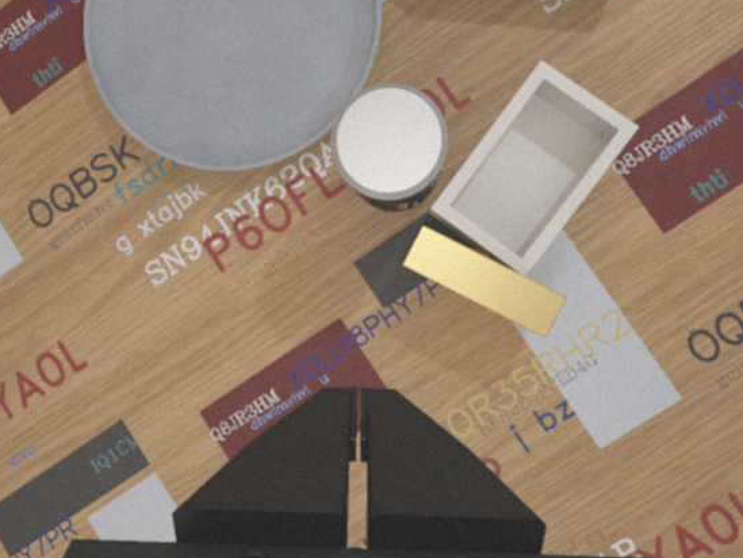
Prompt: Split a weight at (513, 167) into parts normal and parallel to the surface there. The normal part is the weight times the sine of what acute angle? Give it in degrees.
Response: 90°

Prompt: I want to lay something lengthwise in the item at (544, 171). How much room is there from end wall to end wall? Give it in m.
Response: 0.104 metres

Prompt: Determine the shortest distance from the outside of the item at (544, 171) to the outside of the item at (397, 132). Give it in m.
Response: 0.007 metres

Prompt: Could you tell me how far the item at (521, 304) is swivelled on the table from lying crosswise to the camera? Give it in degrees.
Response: 27°

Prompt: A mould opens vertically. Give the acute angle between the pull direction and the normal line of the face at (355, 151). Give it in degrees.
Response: 0°

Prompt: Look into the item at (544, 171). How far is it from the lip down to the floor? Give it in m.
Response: 0.038 metres

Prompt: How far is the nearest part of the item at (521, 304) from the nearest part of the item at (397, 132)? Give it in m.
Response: 0.016 metres

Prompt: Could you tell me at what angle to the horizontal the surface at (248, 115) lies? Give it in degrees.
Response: 0°

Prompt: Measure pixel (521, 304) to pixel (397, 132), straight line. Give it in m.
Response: 0.143 metres

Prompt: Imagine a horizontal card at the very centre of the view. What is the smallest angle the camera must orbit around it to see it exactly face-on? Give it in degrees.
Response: 5°

